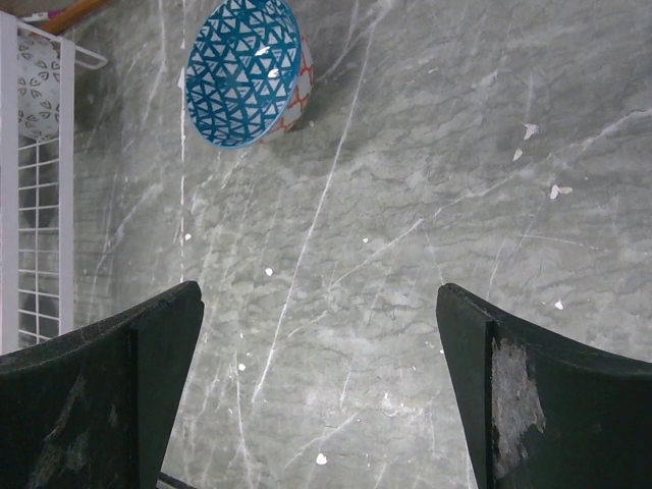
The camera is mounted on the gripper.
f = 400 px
farthest of point (633, 144) and point (394, 374):
point (394, 374)
camera range to point (279, 394) (millimetres):
344
point (377, 211) distance from viewpoint (millimetres):
298
estimated 3D distance, point (281, 122) to point (633, 144) (millimetres):
214
estimated 3D distance, point (377, 211) to point (394, 374) (millimetres):
119
depth to point (281, 122) (millimetres):
283
